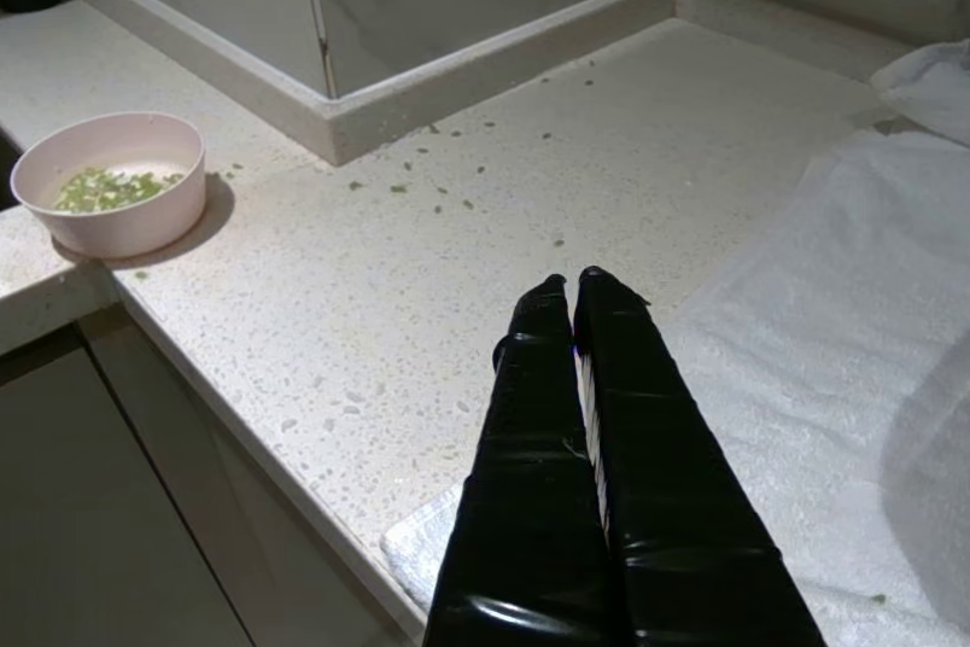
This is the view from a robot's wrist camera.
| the bowl located at column 138, row 141 width estimate | 12cm. |
